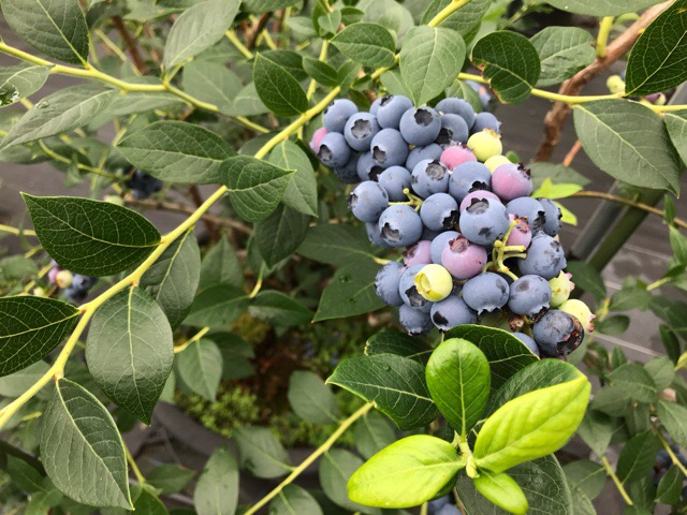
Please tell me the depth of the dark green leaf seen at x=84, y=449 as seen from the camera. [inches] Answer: Estimated at 7.9in.
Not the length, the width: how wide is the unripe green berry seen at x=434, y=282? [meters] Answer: The unripe green berry seen at x=434, y=282: about 0.011m.
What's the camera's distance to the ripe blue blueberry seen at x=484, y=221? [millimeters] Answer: About 192mm.
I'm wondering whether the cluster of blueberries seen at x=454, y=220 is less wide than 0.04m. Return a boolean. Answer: false
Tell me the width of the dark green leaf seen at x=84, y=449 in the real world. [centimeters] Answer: That'd be about 2.6cm.
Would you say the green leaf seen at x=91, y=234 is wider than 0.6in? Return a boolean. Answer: true
